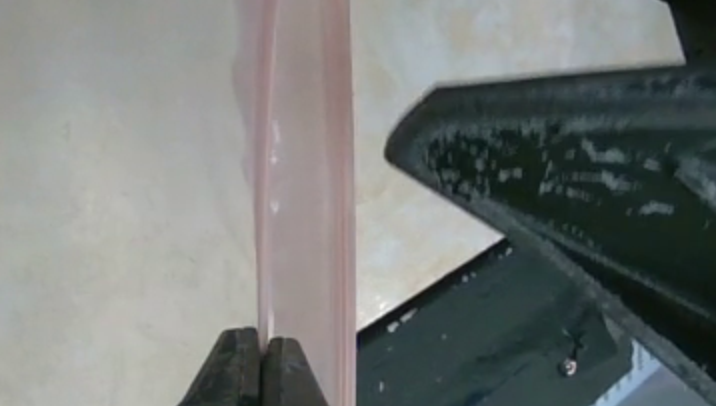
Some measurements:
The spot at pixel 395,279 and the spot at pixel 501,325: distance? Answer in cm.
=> 7.6 cm
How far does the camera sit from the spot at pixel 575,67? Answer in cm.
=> 42.1 cm
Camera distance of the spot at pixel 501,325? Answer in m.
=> 0.411 m
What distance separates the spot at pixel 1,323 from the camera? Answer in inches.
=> 9.8 in
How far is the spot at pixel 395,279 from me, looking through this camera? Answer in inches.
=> 14.2 in
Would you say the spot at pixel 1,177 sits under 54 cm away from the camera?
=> yes
